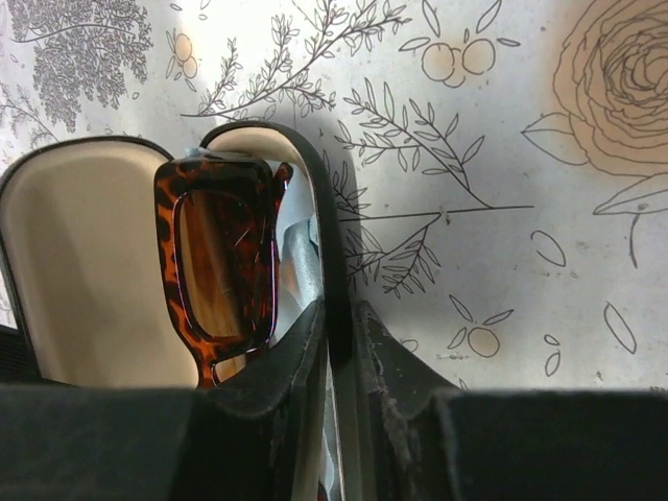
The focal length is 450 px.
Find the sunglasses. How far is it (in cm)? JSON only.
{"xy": [218, 261], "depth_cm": 13.9}
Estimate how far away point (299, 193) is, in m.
0.139
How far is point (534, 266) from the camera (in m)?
0.114
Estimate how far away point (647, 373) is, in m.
0.105
